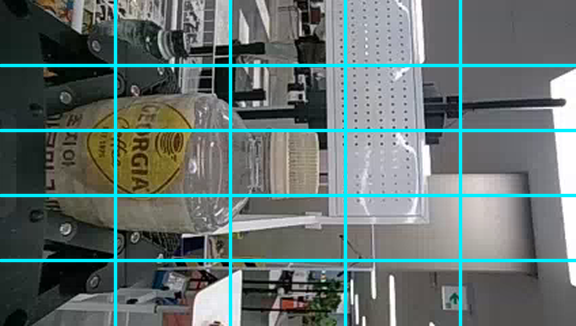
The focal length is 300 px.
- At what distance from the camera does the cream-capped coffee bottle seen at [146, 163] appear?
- 94 mm
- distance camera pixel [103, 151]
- 95 mm
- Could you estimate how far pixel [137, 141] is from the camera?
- 94 mm
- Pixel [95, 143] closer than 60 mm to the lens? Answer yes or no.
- no
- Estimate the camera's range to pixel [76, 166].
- 96 mm
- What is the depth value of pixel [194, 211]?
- 99 mm
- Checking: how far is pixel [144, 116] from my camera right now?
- 97 mm
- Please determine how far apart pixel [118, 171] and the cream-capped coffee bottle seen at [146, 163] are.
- 9 mm
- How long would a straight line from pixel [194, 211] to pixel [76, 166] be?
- 41 mm
